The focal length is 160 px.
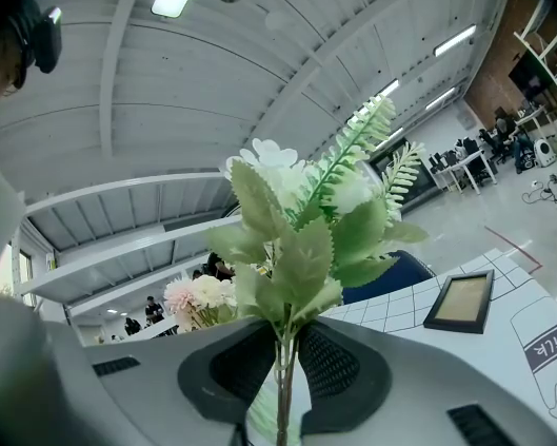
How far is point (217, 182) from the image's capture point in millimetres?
1393

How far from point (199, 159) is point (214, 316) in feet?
8.458

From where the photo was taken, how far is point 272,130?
2259 mm

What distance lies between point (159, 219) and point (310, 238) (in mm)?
1694

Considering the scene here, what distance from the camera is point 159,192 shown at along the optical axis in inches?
41.57

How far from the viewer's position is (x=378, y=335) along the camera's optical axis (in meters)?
0.057

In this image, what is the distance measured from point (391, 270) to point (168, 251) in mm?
1355

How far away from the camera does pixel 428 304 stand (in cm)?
24.2

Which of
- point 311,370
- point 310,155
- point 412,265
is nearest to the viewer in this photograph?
point 311,370

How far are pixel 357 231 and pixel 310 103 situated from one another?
3.006 meters

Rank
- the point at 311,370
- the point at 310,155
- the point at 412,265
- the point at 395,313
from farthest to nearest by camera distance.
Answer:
the point at 310,155 → the point at 412,265 → the point at 395,313 → the point at 311,370

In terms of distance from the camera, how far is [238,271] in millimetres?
92

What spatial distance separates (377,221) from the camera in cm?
8.6

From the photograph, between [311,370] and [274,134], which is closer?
[311,370]

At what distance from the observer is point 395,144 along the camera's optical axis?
4438 millimetres

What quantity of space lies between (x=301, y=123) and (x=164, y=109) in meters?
2.212

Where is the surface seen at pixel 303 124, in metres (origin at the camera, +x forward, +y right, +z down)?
(2.740, 0.454, -1.853)

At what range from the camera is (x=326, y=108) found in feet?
8.257

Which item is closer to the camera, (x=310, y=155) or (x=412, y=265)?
(x=412, y=265)

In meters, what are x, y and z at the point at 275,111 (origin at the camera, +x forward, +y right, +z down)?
(2.020, -0.060, -1.581)

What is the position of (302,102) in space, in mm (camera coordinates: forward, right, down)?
(2218, 361, -1928)

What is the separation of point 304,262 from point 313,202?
0.038 metres

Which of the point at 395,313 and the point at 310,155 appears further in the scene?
the point at 310,155
